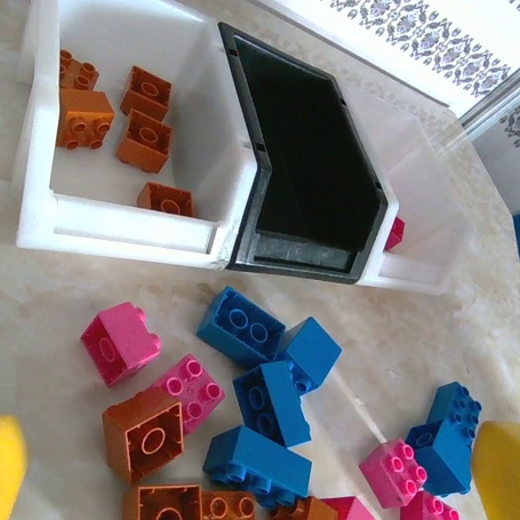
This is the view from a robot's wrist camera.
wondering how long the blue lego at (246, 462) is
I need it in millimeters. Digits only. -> 56
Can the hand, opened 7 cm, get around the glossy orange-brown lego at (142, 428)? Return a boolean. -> True
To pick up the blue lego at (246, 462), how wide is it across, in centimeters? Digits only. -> 2.8
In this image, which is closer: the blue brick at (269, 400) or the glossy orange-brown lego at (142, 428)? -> glossy orange-brown lego
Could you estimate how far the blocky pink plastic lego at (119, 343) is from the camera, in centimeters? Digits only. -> 21.6
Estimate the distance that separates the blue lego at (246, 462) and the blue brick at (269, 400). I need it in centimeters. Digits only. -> 4.4
